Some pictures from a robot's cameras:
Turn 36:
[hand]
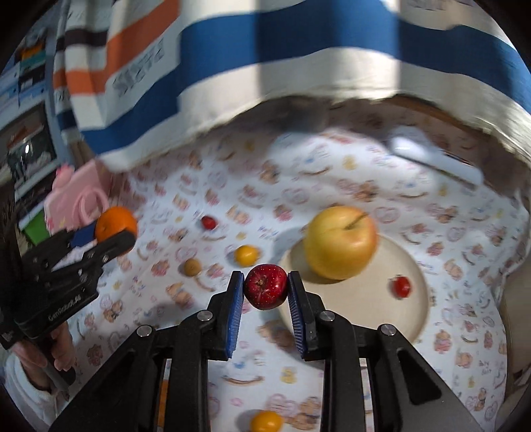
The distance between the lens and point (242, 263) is 25.6 cm.
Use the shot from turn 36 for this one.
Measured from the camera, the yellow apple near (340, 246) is 19.5 cm away.
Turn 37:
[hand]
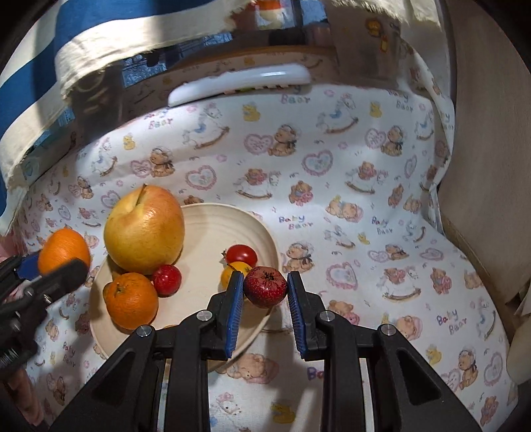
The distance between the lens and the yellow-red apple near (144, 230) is 14.5 cm.
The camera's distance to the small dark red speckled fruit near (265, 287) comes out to 11.1 cm.
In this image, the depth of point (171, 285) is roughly 15.7 cm.
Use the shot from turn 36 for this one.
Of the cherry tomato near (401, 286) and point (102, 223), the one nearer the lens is point (102, 223).
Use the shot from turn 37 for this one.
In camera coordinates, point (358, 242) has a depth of 22.7 cm.
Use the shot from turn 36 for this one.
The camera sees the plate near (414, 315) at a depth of 17.5 cm.
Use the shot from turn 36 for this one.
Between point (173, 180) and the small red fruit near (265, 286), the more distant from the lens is point (173, 180).
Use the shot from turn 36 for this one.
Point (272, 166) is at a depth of 26.5 cm.
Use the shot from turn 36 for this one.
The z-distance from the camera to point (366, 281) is 22.9 cm.
